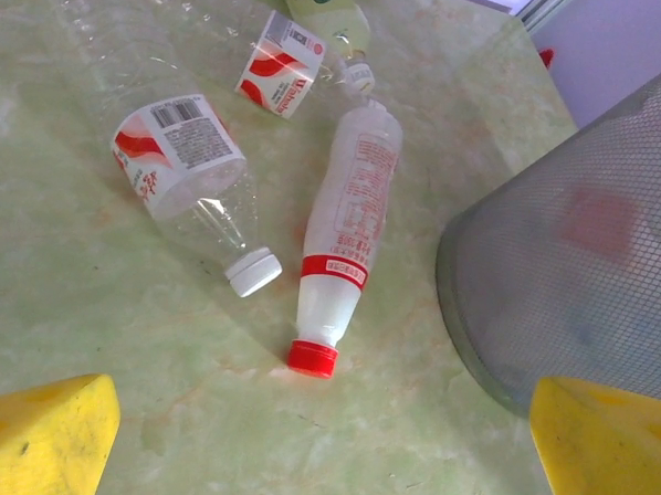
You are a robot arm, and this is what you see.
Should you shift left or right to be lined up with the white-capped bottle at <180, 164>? left
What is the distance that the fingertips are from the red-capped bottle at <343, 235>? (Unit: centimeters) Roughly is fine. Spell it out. twenty centimetres
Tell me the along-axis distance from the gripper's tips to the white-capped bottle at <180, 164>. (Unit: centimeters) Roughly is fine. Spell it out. sixteen centimetres
